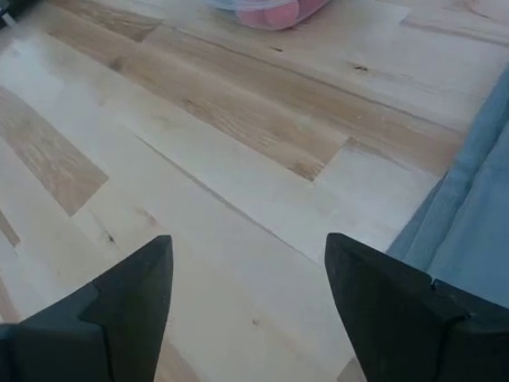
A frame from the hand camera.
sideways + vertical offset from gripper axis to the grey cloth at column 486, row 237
12.8 cm right / 3.4 cm down
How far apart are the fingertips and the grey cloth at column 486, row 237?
14.8 cm
